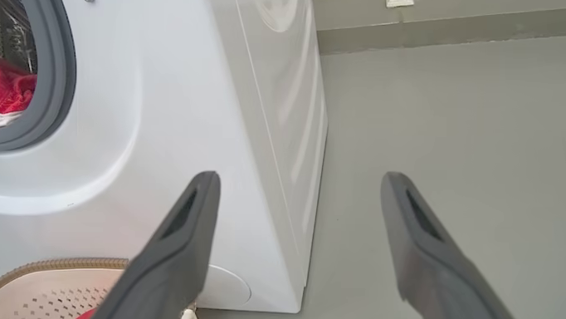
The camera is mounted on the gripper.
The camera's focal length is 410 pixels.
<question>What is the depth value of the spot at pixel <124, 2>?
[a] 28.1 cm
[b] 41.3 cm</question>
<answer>a</answer>
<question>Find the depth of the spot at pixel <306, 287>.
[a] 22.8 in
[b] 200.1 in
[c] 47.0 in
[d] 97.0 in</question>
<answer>a</answer>
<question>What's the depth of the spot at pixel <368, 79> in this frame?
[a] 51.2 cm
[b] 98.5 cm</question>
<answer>b</answer>
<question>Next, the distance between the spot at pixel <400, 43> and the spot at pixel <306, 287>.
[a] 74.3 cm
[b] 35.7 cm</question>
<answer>a</answer>
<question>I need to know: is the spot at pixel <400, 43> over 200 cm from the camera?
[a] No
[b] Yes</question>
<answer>a</answer>
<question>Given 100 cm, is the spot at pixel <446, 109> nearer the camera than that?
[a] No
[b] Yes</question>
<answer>b</answer>
